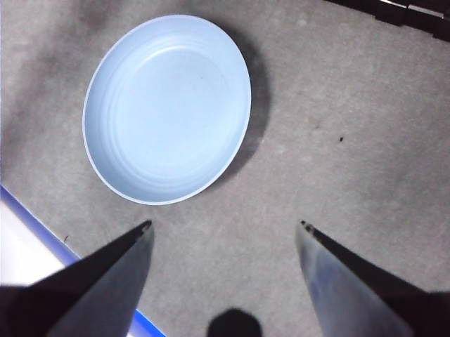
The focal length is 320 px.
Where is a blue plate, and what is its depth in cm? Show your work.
Position in the image: (166, 112)
Edge pixels: (123, 196), (210, 22)
Span in the image = √((210 - 123)² + (196 - 22)²) = 195 px
Actual span ≈ 19.9 cm
Depth = focal length × actual span / span in the image = 320 × 19.9 / 195 = 32.7 cm
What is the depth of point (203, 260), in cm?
32.1
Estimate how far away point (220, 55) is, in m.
0.33
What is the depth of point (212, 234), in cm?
32.1
